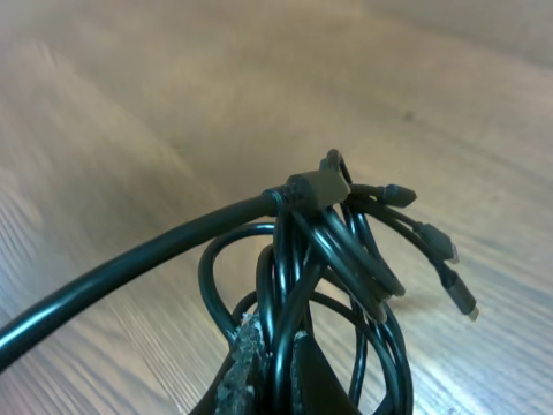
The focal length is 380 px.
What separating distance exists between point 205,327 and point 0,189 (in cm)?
36.0

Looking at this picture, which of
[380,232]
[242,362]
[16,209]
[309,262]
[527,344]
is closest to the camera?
[242,362]

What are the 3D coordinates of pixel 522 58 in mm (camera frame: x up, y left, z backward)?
(184, -304, -447)

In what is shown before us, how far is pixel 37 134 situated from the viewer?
0.546 metres

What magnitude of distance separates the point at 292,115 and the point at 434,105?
0.169 metres

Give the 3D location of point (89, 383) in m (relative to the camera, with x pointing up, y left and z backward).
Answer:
(-0.151, 0.161, -0.325)

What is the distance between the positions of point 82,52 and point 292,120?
44.3cm

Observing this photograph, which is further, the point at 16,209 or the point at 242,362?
the point at 16,209

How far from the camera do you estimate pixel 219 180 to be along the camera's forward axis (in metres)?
0.427

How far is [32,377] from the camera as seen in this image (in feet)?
1.112

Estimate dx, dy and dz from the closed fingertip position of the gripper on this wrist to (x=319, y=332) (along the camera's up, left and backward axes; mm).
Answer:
(-70, -34, -215)

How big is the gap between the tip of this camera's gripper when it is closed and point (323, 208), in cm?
4.0

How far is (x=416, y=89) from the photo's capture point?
451 millimetres

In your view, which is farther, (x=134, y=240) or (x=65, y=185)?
(x=65, y=185)

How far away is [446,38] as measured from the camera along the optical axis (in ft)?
1.623

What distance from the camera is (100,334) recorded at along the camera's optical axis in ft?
1.144

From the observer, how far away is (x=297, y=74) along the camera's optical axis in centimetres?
51.0

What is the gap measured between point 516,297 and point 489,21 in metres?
0.353

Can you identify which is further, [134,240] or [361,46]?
[361,46]

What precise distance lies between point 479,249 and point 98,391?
0.351 m

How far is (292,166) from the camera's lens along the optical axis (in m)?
0.418

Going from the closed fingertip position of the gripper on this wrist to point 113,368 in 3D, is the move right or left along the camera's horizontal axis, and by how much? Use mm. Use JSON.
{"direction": "left", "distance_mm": 144}

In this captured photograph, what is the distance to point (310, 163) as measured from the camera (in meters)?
0.416

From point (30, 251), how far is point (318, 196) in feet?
1.405

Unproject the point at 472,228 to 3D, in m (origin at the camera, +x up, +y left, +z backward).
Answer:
(-0.020, -0.180, -0.335)

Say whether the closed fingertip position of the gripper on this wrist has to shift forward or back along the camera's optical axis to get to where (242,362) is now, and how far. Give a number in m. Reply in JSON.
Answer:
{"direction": "back", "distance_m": 0.023}

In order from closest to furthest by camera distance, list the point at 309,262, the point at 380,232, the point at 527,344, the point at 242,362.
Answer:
the point at 242,362
the point at 309,262
the point at 527,344
the point at 380,232
